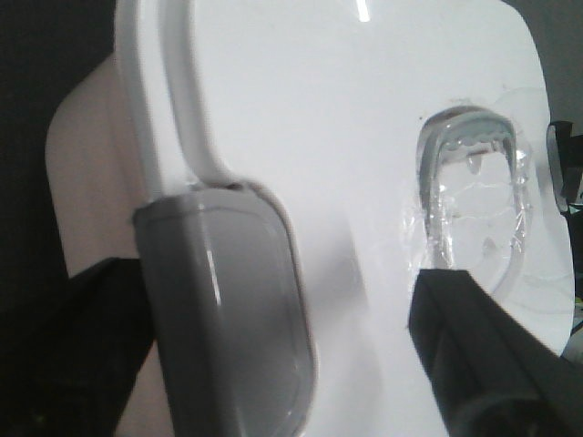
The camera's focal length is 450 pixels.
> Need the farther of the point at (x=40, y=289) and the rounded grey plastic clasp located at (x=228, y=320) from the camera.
the point at (x=40, y=289)
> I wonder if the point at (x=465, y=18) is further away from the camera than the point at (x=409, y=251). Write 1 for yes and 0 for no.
1
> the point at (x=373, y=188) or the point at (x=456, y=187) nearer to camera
the point at (x=373, y=188)
